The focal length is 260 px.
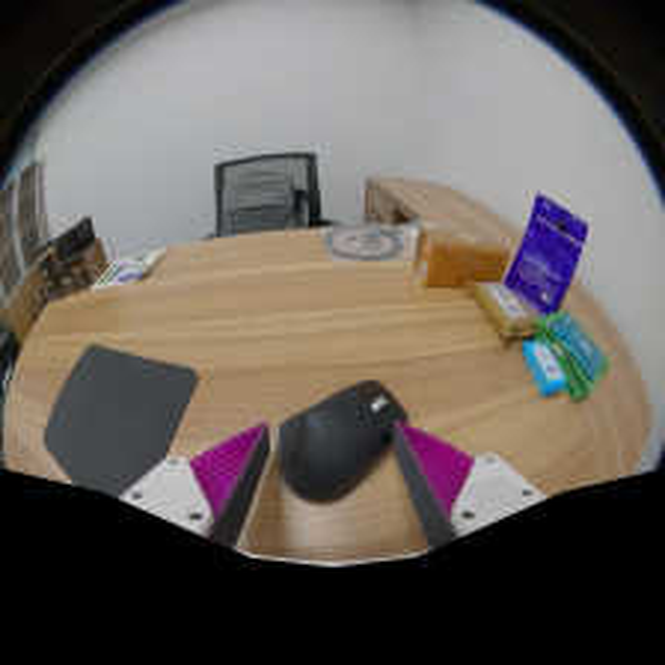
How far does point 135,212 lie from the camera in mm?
1274

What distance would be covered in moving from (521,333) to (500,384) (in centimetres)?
9.4

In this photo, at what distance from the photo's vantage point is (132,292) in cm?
38.2

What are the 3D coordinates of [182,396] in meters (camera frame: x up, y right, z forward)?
(-0.068, -0.157, 0.233)

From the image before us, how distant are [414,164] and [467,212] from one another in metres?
0.865

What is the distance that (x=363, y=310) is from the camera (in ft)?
1.121

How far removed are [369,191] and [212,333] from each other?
1.125 meters

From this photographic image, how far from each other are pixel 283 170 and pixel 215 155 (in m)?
0.725

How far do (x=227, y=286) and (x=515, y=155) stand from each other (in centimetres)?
110.5

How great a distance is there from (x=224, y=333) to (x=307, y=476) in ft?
0.687

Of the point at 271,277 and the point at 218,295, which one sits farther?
the point at 271,277

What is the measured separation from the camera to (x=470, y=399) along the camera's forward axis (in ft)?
0.785

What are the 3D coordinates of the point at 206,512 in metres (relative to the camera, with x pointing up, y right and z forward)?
(-0.062, -0.044, 0.065)

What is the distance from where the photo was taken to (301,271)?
0.413 meters

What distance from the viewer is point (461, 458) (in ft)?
0.346

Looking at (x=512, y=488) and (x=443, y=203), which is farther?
(x=443, y=203)

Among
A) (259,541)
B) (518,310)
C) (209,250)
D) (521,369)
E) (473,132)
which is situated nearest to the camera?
(259,541)

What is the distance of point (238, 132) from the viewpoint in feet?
3.637

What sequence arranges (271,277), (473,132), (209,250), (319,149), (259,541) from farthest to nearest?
(319,149) > (473,132) > (209,250) > (271,277) > (259,541)

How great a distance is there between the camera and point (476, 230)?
0.626m

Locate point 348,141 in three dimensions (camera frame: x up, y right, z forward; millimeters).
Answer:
(1137, 95, 1241)

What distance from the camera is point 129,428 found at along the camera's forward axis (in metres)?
0.194

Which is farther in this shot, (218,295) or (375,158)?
(375,158)
